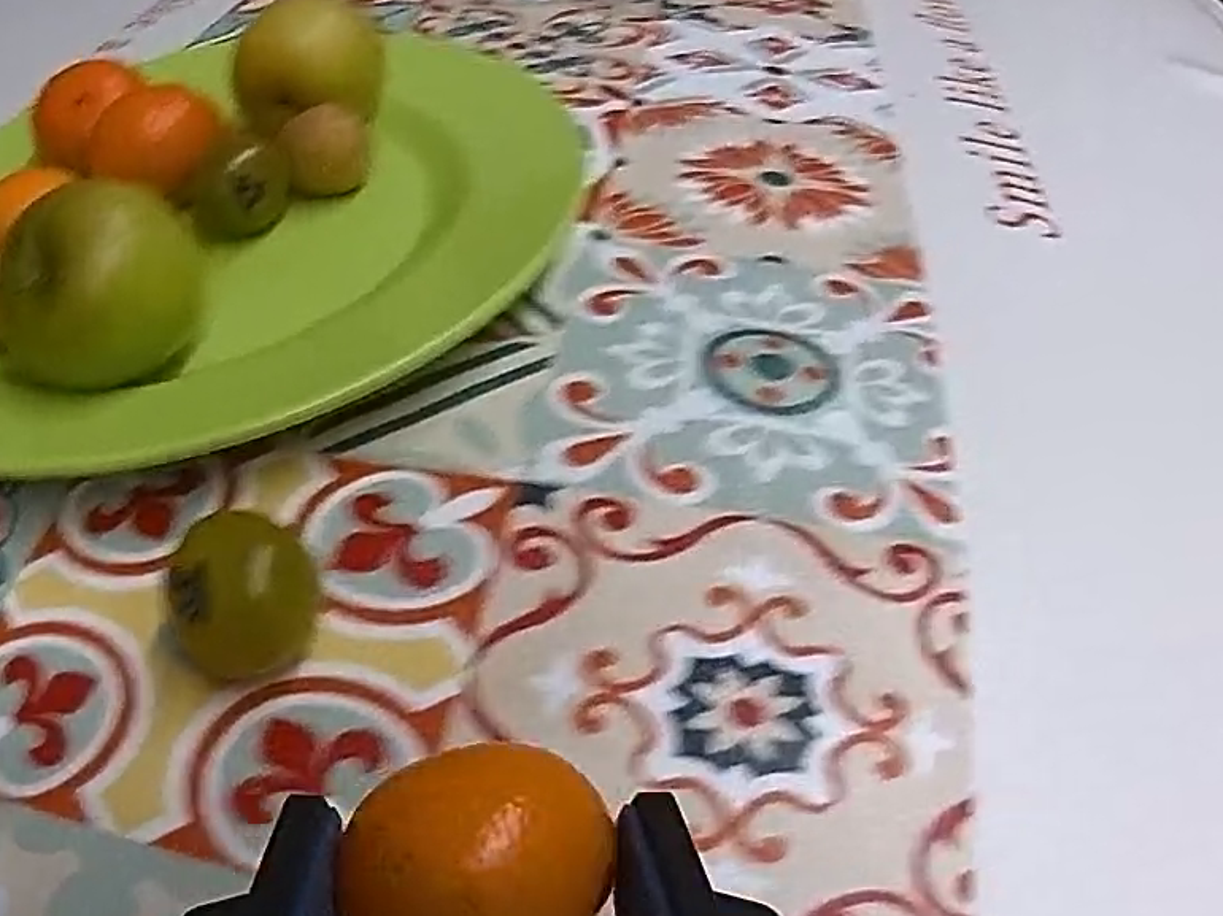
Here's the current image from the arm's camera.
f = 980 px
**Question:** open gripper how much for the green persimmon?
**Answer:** 0.027 m

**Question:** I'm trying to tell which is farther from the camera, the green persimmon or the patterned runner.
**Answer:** The patterned runner

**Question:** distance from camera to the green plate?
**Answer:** 0.229 m

